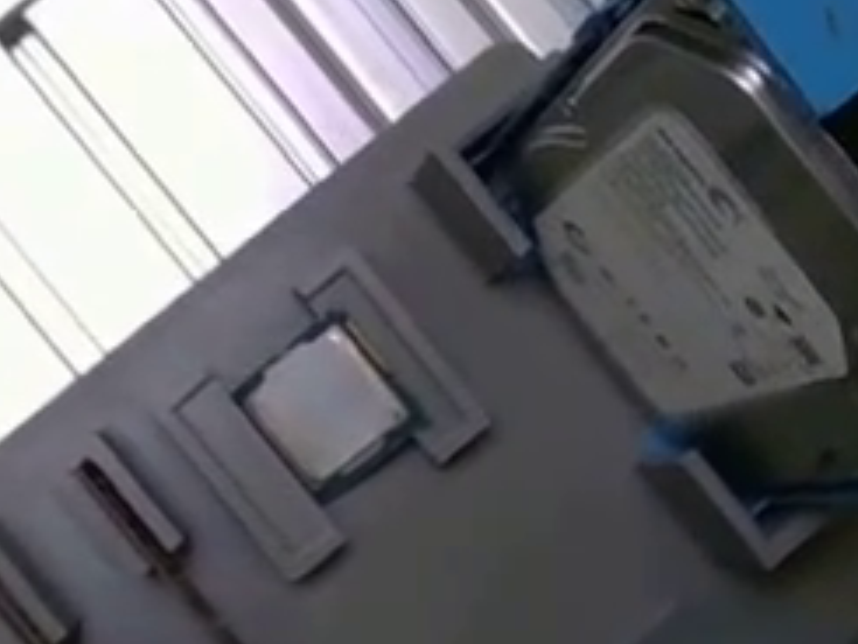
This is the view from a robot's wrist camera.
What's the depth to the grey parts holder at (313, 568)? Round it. Depth: 0.35m.
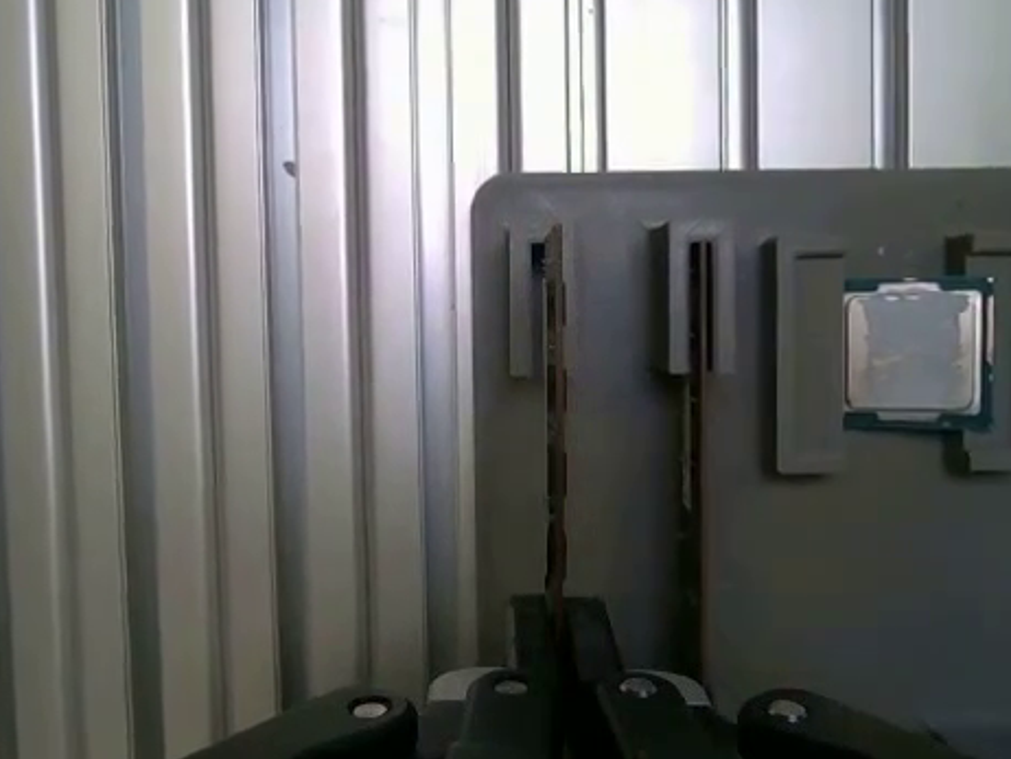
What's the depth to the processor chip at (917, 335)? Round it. Depth: 0.21m.
